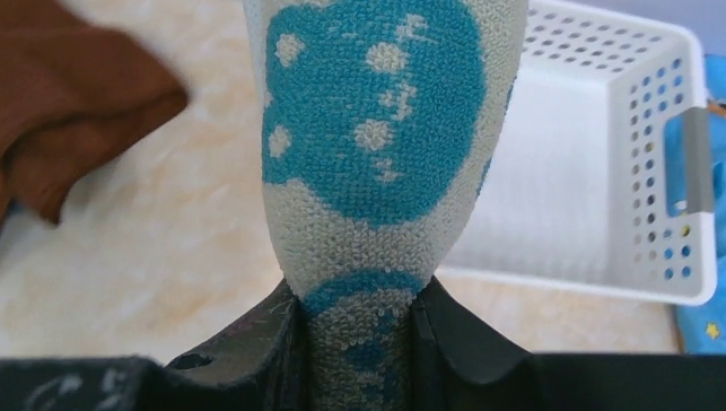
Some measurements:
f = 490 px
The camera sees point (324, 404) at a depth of 10.3 centimetres.
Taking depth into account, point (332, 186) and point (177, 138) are 31.2 centimetres apart.
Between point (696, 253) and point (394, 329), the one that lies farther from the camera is point (696, 253).
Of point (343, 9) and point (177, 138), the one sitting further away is point (177, 138).
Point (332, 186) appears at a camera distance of 9.4 centimetres.
